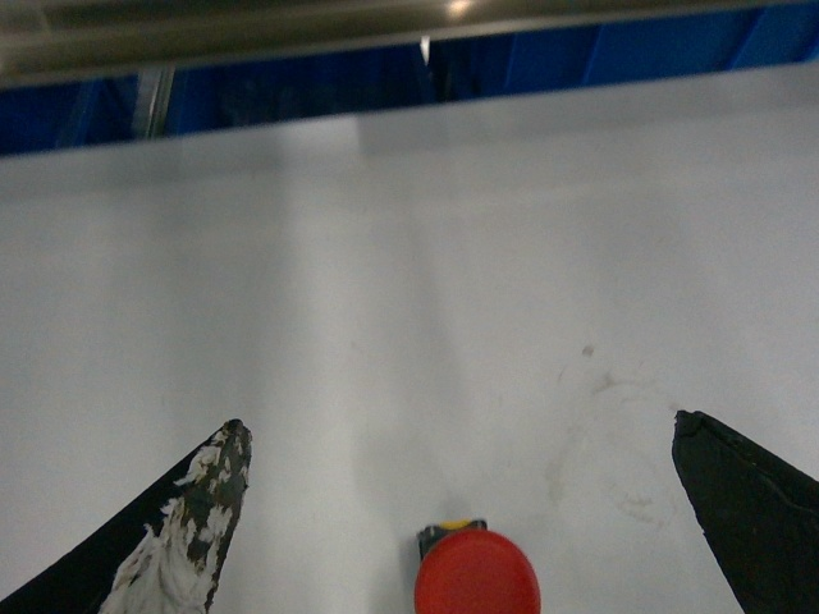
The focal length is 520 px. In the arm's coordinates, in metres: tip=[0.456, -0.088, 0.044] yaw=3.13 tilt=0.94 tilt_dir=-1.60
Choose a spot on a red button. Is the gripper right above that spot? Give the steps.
Red button: pixel (476, 577)
Where the gripper would land: (441, 493)
Offset right in the picture ≈ 0.006 m
Offset up in the picture ≈ -0.030 m
Picture right, in the arm's axes = (cos(yaw), sin(yaw)) = (cos(3.13), sin(3.13)) = (-1.000, 0.012)
Picture up, in the arm's axes = (-sin(yaw), cos(yaw)) = (-0.012, -1.000)
Move = offset right * picture right + offset up * picture up = 0.006 * (-1.000, 0.012) + (-0.030) * (-0.012, -1.000) = (-0.006, 0.030) m
Goal = tip + move = (0.456, -0.088) + (-0.006, 0.030) = (0.450, -0.058) m
Length of the move = sqrt((-0.006)^2 + 0.030^2) = 0.031 m
Lined up (within 0.02 m)? 0.031 >= 0.02, so no
